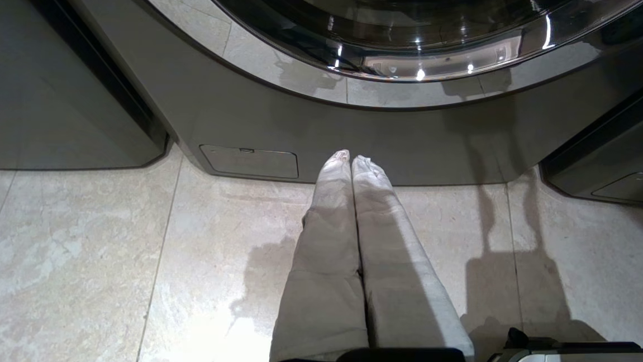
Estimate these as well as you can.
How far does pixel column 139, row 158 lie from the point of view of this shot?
It's 72.7 cm away.
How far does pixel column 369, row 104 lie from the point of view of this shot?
It's 46.4 cm away.
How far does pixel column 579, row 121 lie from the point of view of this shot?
It's 52.6 cm away.
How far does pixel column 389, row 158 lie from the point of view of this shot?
It's 62.4 cm away.
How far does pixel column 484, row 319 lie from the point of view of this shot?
It's 66.6 cm away.
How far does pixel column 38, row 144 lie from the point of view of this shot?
It's 65.1 cm away.
